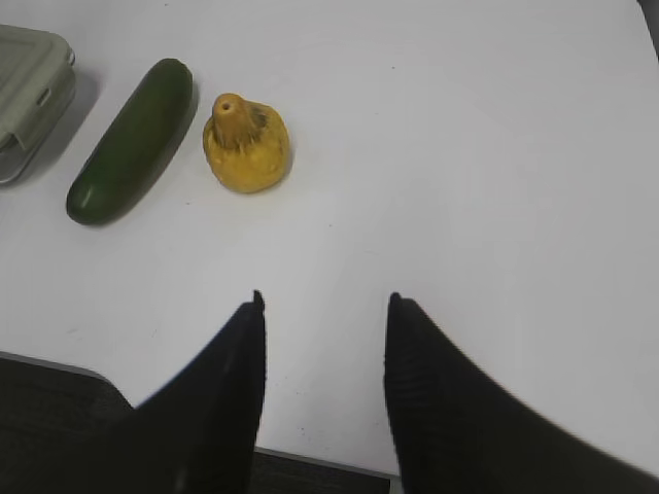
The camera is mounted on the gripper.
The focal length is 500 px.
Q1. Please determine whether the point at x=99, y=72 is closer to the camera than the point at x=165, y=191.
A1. no

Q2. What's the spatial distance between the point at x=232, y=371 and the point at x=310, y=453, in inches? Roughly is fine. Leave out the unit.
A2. 10

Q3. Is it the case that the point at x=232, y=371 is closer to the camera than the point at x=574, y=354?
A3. yes

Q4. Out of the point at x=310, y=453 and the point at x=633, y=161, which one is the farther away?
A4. point at x=633, y=161

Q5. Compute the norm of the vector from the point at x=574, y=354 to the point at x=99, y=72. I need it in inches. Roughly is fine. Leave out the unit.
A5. 19

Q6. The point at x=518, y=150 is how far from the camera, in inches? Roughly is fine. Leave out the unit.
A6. 18

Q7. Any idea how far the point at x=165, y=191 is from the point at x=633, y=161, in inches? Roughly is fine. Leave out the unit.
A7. 17

